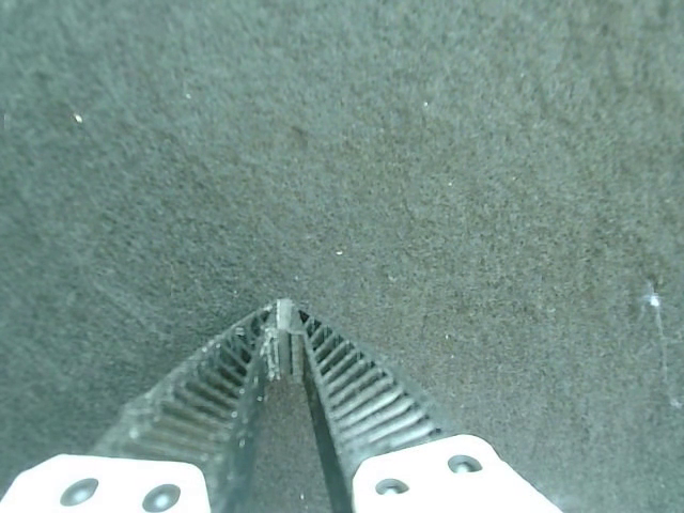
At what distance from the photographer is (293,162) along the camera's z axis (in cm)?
15.3

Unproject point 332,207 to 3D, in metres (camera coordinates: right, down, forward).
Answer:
(0.001, -0.013, 0.155)

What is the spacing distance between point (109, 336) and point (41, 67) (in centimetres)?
8.1

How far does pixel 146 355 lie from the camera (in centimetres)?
15.1

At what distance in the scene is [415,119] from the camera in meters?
0.16

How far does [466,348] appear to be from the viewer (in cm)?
16.7

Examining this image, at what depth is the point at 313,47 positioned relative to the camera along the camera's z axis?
0.15 m

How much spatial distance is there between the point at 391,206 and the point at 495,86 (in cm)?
5.1

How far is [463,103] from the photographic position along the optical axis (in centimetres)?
15.8

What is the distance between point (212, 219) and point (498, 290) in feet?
0.32

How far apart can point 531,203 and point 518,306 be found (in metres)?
0.04

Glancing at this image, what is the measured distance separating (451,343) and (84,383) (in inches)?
4.65

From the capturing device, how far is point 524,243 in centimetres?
16.6

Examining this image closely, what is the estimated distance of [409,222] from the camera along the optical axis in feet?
0.53

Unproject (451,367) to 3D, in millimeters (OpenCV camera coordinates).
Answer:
(42, 41, 167)

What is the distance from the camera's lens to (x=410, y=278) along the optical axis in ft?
0.53

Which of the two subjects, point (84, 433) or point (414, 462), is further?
point (84, 433)

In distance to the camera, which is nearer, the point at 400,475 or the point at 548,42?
the point at 400,475

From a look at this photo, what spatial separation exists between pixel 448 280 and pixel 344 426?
8.7 centimetres

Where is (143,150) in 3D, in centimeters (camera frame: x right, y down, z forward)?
(-5.6, -2.9, 14.6)

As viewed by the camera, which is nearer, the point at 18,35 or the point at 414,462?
the point at 414,462
